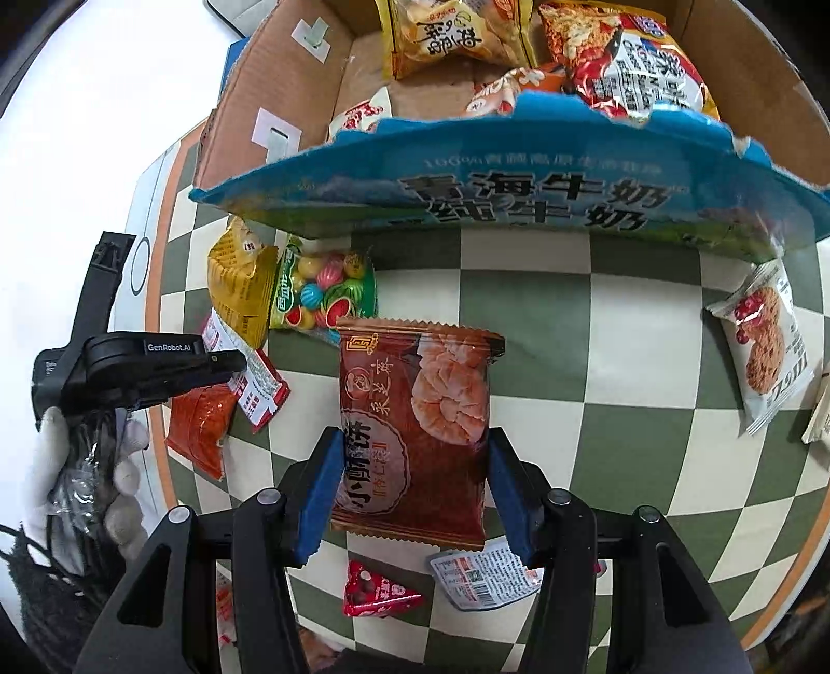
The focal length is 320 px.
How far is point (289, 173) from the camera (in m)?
0.104
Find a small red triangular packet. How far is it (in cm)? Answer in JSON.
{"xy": [378, 591], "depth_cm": 19.8}
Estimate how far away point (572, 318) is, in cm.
16.7
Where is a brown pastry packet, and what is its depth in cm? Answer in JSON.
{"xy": [415, 430], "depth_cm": 11.2}
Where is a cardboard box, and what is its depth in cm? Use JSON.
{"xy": [519, 202], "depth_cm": 13.0}
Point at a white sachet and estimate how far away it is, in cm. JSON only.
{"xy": [482, 576], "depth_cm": 18.4}
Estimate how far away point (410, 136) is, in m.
0.081
